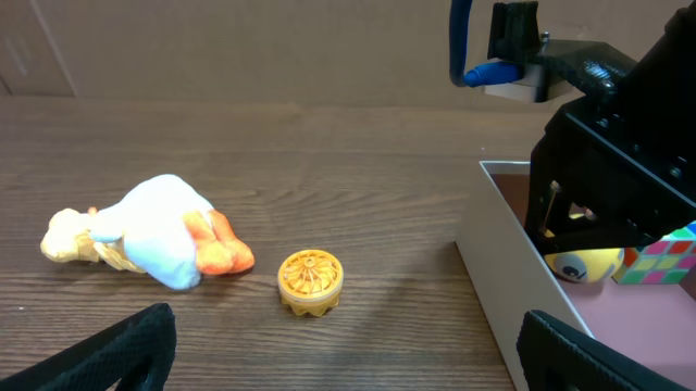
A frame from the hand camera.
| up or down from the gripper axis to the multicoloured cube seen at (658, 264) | down |
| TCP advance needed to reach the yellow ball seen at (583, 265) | 6.1 in |
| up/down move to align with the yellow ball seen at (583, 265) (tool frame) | down by 3.9 in |
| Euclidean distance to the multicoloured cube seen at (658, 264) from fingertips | 12.9 in |
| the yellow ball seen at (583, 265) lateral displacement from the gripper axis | right by 7.3 in |
